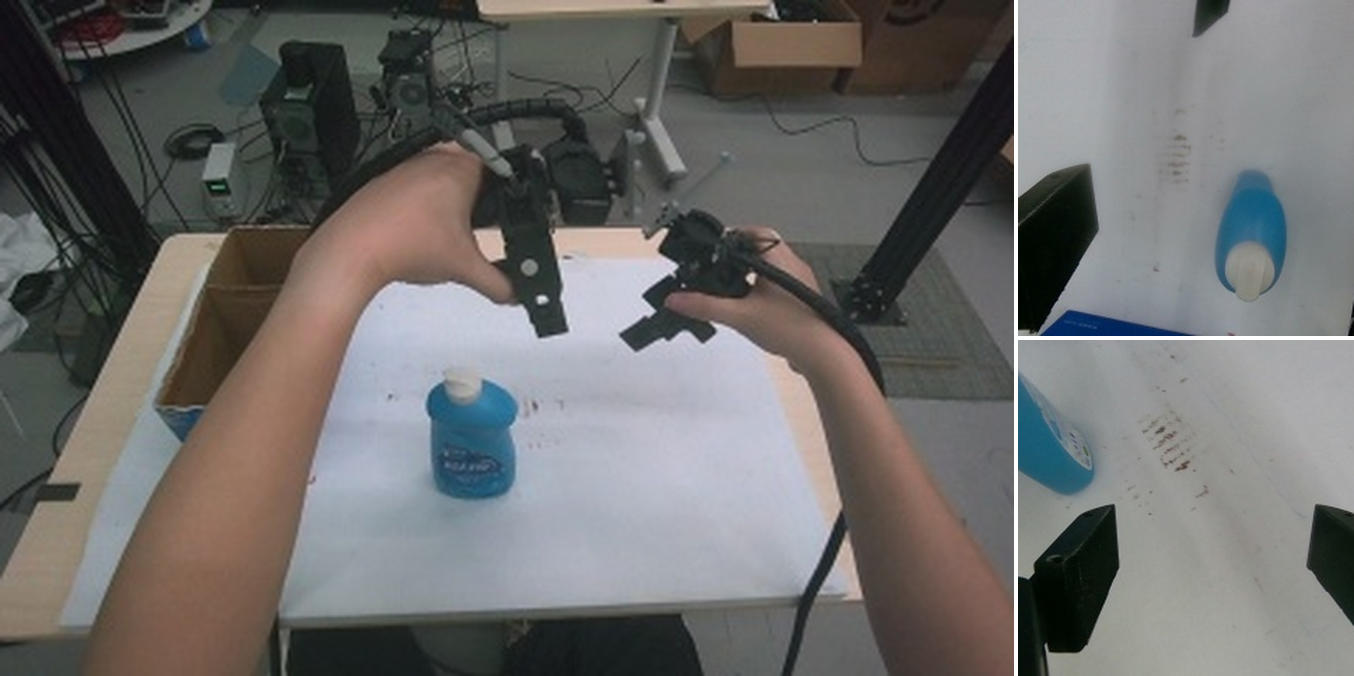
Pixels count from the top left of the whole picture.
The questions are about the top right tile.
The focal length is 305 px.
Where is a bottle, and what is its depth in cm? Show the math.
Pixel: (1252, 234)
Endpoints: (1217, 236), (1286, 236)
Span in the image = 1286 - 1217 = 69 px
Real span ~ 5.1 cm
Depth = focal length * real span / span in the image = 305 * 5.1 / 69 = 22.5 cm
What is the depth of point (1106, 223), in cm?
41.6
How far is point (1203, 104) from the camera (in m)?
0.38
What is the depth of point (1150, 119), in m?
0.39
